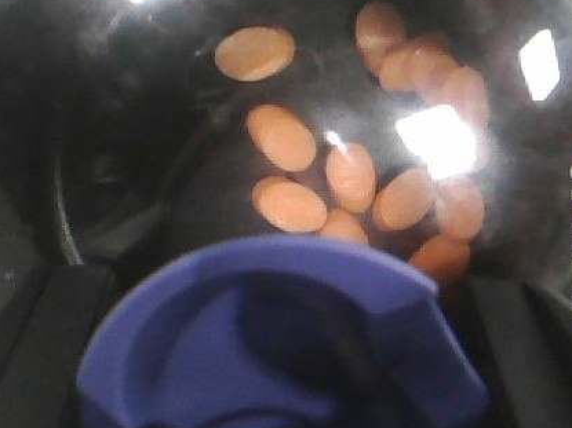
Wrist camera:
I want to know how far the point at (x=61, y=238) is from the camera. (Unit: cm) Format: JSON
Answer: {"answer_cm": 22.8}
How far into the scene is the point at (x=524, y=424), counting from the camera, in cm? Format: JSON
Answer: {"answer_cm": 7.7}
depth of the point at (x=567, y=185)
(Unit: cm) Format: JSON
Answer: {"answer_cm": 13.5}
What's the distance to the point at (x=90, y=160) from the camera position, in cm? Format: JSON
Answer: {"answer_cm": 21.6}
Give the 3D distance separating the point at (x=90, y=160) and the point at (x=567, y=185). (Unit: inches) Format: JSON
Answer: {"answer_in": 5.7}
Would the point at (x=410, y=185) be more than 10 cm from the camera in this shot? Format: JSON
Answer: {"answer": true}
